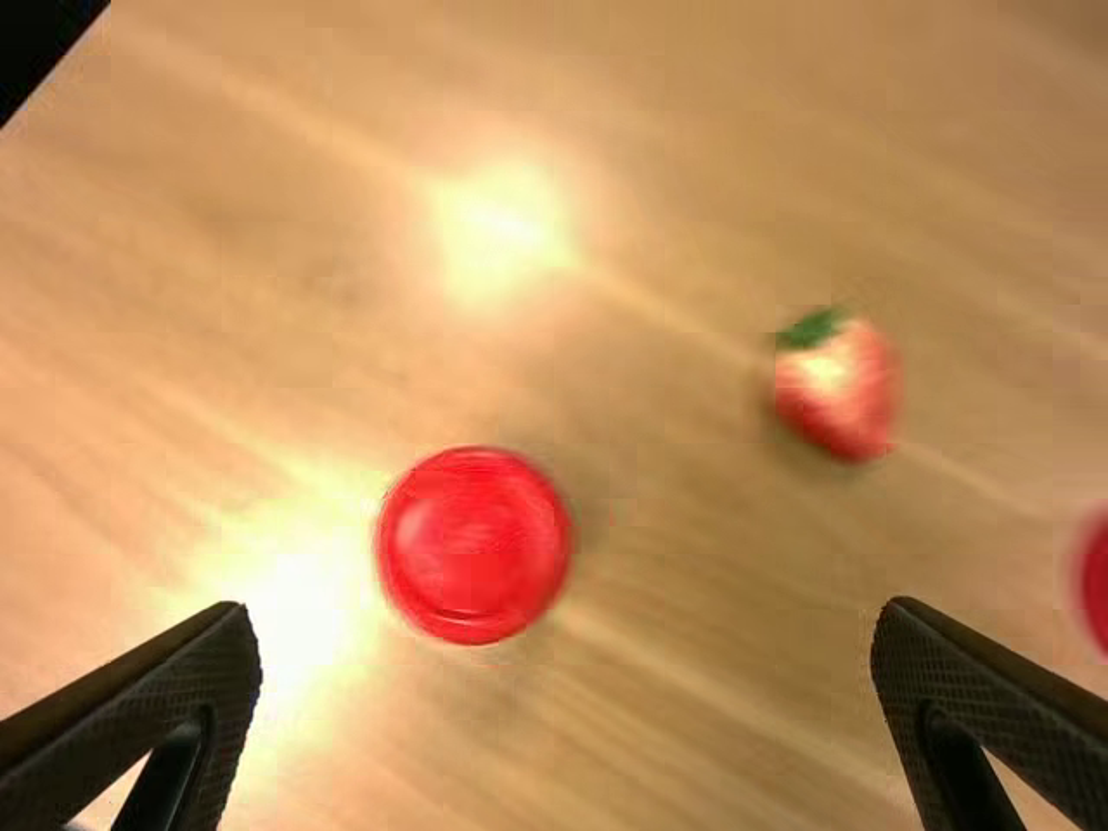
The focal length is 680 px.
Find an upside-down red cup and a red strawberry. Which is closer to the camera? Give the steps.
Upside-down red cup: pixel (471, 546), depth ≈ 22.6 cm
Red strawberry: pixel (835, 386), depth ≈ 32.3 cm
Compare the depths: 22.6 < 32.3
Closer: upside-down red cup
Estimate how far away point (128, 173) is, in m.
0.349
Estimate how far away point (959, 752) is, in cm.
6.7
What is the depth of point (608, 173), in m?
0.380
